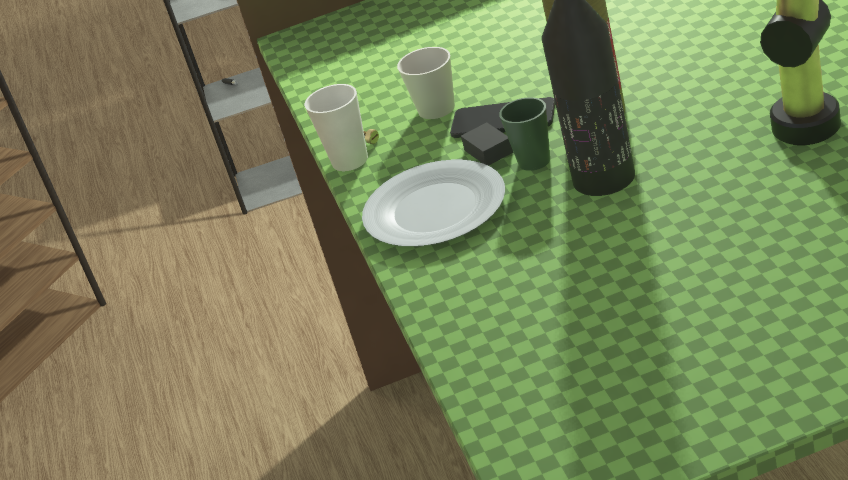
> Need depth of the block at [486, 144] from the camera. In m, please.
2.20
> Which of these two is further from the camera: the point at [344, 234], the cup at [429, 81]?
point at [344, 234]
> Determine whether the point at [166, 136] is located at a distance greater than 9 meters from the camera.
No.
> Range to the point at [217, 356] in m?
3.43
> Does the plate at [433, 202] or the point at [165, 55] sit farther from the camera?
point at [165, 55]
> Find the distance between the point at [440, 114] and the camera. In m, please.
2.34
